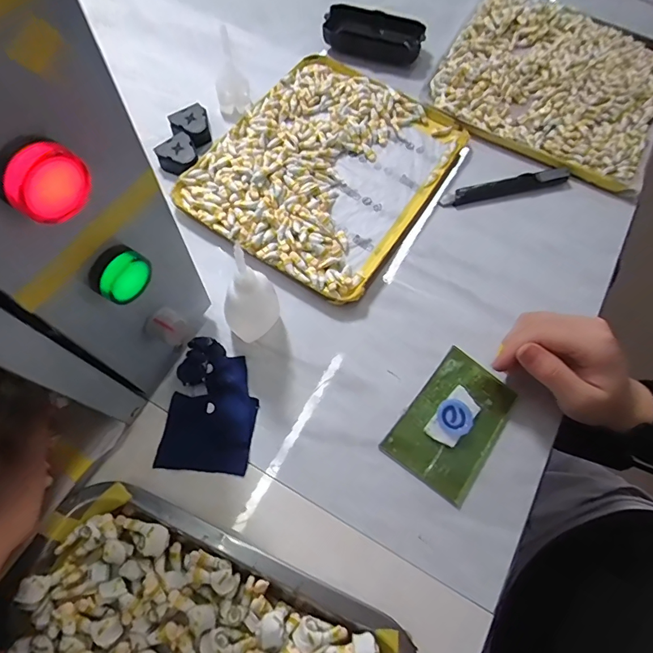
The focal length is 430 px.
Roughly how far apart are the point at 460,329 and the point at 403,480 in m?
0.135

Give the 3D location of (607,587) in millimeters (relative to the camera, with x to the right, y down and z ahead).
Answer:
(257, 239, 395)

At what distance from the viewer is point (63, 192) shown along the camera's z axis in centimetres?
15.8

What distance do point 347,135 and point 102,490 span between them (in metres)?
0.374

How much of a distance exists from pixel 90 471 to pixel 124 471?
23mm

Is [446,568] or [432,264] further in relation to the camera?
[432,264]

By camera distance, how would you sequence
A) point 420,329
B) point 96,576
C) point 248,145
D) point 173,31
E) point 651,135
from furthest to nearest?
point 173,31 → point 651,135 → point 248,145 → point 420,329 → point 96,576

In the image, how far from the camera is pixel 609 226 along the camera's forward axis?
0.410 meters

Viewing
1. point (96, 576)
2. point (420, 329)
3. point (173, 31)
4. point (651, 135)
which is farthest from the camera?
point (173, 31)

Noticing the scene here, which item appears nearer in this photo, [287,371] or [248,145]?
[287,371]

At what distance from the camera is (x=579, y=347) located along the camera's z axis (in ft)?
0.975

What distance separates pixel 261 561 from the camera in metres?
0.283

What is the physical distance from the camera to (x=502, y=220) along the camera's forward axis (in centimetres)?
41.6

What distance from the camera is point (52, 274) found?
194 millimetres

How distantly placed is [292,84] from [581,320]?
0.360 meters

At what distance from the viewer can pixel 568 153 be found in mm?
433

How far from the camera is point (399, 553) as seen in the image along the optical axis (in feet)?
0.999

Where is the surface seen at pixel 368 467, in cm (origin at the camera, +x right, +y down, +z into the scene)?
(3.2, 10.6, 32.6)

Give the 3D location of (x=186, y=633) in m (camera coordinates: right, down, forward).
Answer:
(-0.086, 0.190, 0.267)

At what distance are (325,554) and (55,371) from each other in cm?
20.9

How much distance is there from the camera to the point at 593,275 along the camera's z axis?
1.295 ft

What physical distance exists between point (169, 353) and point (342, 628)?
0.221 m

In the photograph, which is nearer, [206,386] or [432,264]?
[206,386]
